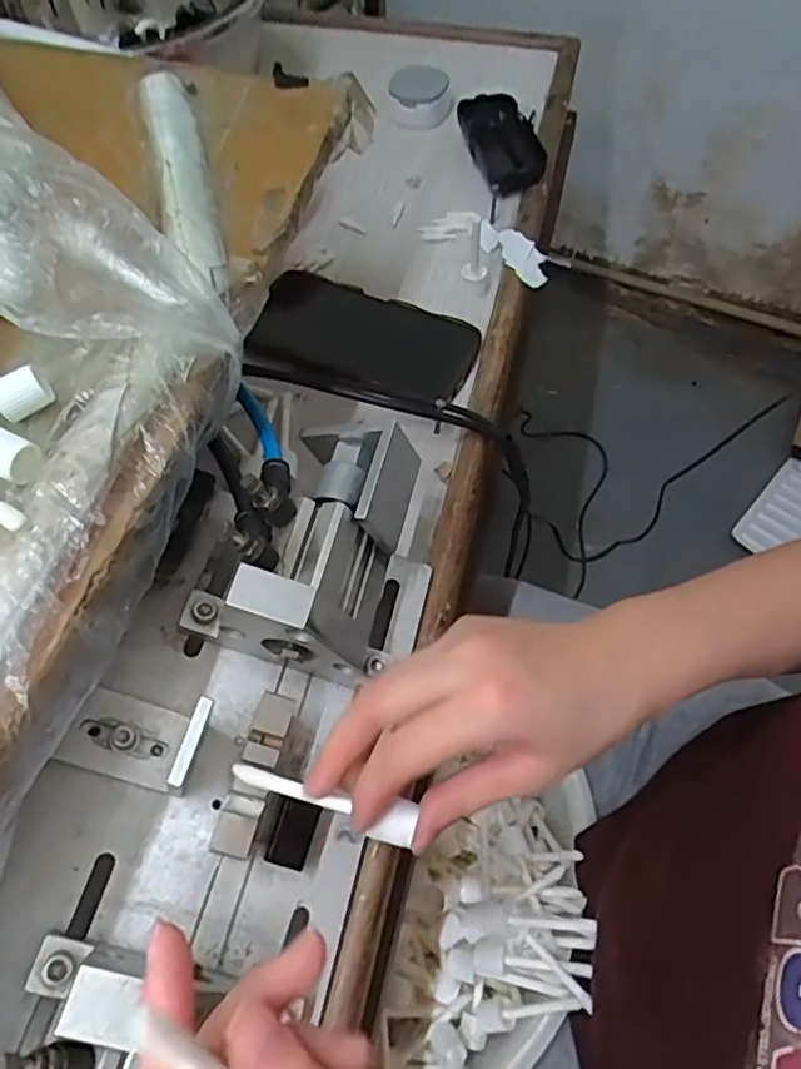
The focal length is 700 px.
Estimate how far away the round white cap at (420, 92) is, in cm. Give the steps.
Edge pixels: (421, 64), (421, 129)
Physical size ≈ 6.0 cm
Size in the image = 129 - 64 = 65 px
Depth = focal length × physical size / size in the image = 700 × 6.0 / 65 = 64.6 cm
